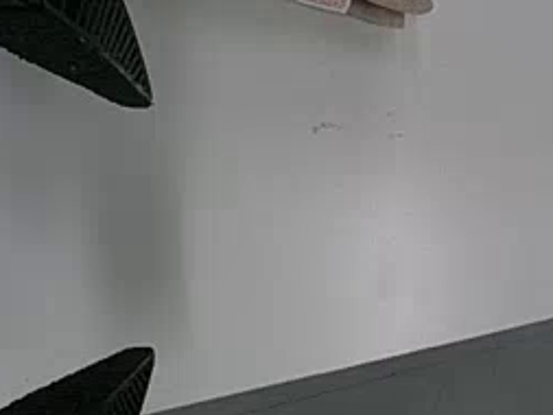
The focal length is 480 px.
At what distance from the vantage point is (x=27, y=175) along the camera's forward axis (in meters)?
0.208

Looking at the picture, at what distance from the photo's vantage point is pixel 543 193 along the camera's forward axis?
13.13 inches

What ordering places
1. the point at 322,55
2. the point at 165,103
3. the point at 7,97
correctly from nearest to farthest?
the point at 7,97 → the point at 165,103 → the point at 322,55

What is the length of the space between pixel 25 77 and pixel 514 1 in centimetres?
29.6

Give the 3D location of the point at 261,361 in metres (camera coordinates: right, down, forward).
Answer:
(-0.007, 0.082, 0.253)

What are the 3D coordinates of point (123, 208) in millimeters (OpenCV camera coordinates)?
(-67, 1, 223)

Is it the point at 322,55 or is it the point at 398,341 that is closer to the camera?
the point at 322,55

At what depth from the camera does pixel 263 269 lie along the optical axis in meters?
0.250

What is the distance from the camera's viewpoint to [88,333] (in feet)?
0.722

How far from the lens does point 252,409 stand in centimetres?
111.2

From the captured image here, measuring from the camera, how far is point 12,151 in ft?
0.674

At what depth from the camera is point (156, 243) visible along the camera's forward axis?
0.752 ft

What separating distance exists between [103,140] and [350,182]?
0.418 feet

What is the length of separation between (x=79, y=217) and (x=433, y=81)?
0.692ft

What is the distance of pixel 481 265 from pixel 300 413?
0.979 m

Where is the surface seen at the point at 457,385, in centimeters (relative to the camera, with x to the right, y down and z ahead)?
(56.2, 55.4, 138.9)

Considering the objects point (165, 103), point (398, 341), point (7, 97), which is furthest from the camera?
point (398, 341)

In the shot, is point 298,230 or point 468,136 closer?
point 298,230

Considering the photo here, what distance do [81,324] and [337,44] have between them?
18.8 cm

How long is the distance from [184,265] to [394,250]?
12.5 cm

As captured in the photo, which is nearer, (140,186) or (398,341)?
(140,186)

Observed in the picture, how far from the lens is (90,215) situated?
0.218 meters

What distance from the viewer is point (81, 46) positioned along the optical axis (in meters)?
0.144
